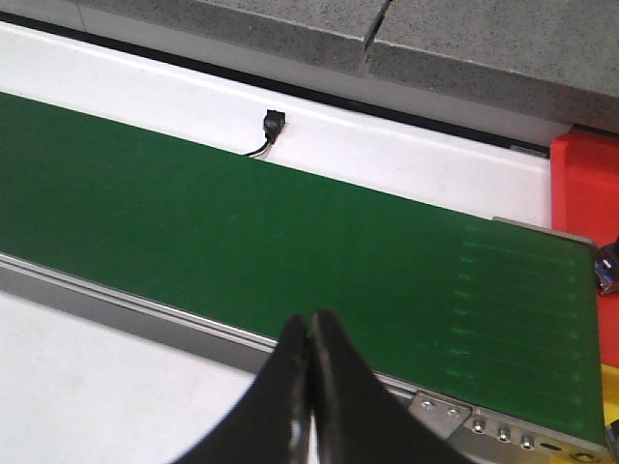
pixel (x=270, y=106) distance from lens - 55.3 cm
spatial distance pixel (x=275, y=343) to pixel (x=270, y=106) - 32.6 cm
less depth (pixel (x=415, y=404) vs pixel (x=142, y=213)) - pixel (x=415, y=404)
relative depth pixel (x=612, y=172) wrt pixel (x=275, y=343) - 19.3 cm
